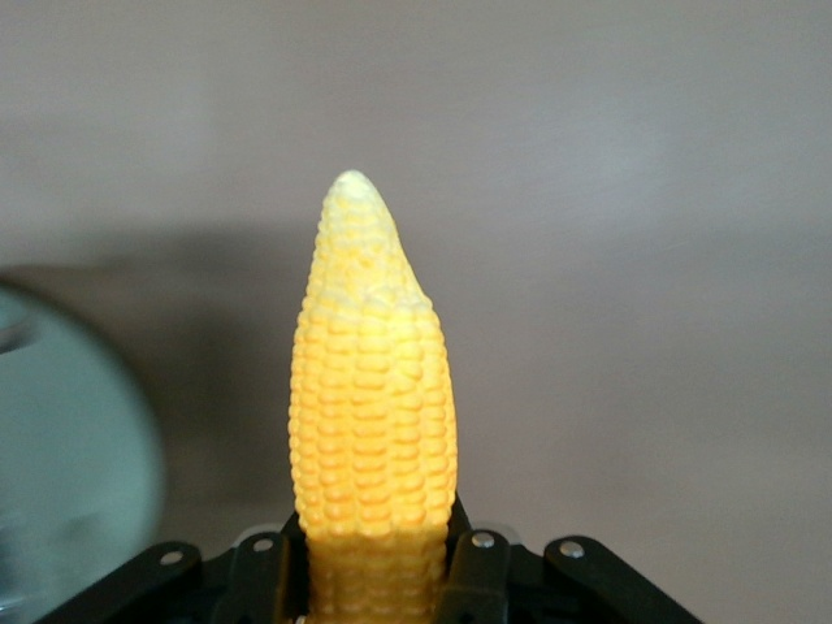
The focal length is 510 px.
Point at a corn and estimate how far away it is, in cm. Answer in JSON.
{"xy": [371, 410], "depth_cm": 11.3}
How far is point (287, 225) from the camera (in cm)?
32.0
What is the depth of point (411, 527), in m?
0.115
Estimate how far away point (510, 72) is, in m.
0.302
